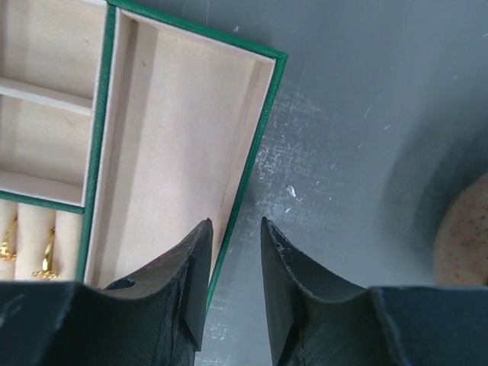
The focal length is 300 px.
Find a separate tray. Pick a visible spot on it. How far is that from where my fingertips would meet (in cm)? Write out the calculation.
Where the fingertips would meet: at (236, 226), depth ≈ 14.9 cm
Separate tray: at (183, 137), depth ≈ 14.6 cm
Forward = object depth - fingertip depth = 14.6 - 14.9 = -0.3 cm
Right of the fingertips ≈ -2.6 cm
Down from the fingertips ≈ -4.4 cm
Distance = √(forward² + right² + down²) = √((-0.3)² + (-2.6)² + (-4.4)²) = 5.1 cm
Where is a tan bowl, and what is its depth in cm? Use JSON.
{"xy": [465, 229], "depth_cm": 13.7}
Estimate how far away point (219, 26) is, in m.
0.133
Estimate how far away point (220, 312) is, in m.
0.190
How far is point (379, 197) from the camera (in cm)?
17.4
